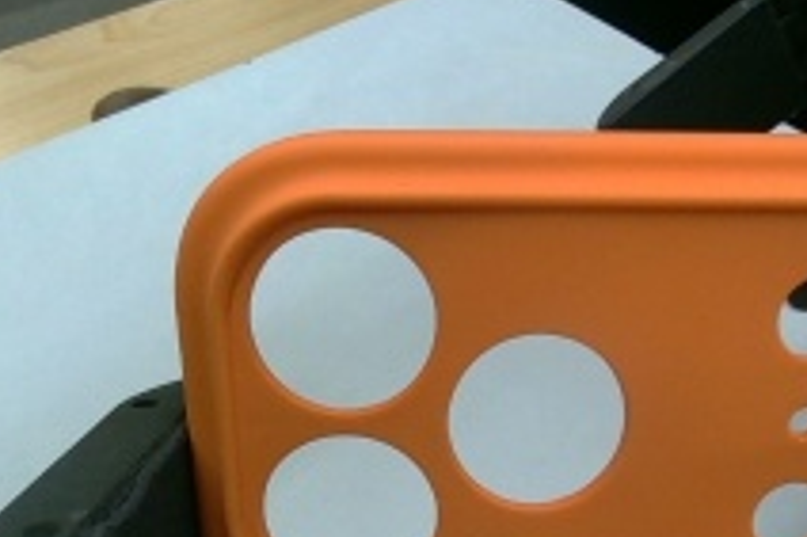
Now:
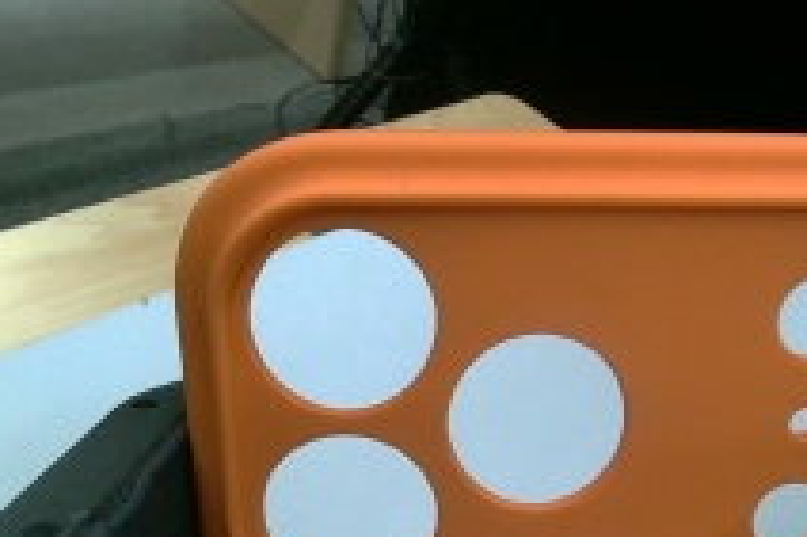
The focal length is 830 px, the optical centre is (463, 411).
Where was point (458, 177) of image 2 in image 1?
moved
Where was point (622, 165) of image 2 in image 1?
moved
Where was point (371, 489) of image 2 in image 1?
hidden
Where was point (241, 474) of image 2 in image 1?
on the gripper
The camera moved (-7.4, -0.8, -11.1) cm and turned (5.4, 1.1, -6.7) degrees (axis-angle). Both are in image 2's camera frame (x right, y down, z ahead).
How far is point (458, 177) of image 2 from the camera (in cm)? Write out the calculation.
In image 1: it moved, so can't triangulate
Estimated depth ≈ 6.8 cm
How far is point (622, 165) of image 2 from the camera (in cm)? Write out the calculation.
In image 1: it moved, so can't triangulate
Estimated depth ≈ 6.8 cm
